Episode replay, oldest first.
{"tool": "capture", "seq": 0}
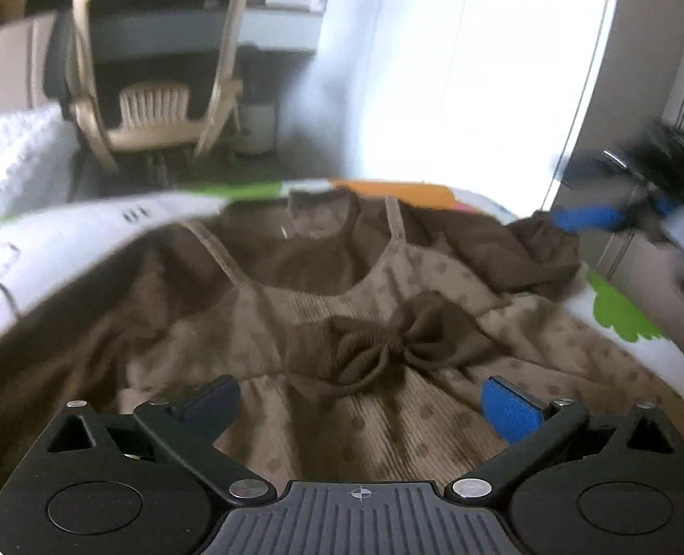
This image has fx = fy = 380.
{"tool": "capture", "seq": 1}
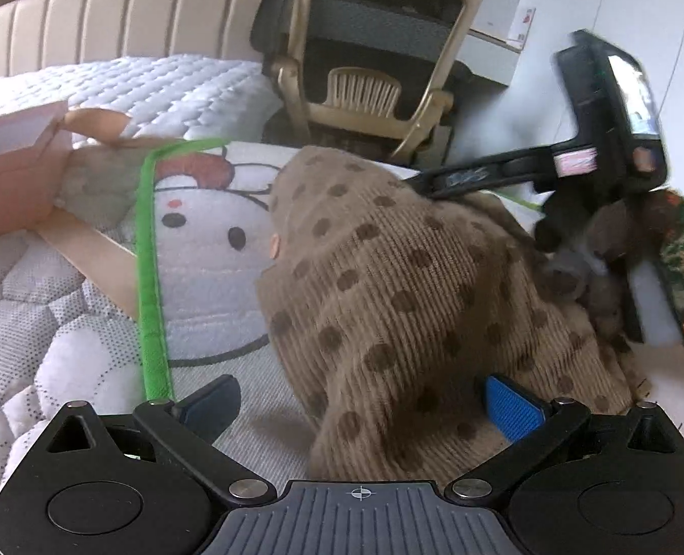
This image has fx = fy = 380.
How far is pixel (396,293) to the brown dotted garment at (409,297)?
5 mm

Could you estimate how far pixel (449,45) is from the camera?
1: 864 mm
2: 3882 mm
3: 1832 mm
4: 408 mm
1

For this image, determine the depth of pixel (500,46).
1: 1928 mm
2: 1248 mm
2

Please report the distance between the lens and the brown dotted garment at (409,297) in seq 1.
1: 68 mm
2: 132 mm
2

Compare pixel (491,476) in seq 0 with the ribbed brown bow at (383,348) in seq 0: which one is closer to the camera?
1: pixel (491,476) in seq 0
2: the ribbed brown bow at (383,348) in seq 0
1

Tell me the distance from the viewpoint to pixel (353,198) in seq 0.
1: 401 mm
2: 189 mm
1

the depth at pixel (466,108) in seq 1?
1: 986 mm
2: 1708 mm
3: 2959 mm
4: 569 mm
2

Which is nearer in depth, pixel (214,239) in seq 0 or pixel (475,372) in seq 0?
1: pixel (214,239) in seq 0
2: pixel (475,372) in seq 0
2

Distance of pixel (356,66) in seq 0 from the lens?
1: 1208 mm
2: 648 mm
1

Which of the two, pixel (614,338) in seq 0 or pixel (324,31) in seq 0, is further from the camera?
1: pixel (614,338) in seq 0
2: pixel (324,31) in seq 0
2

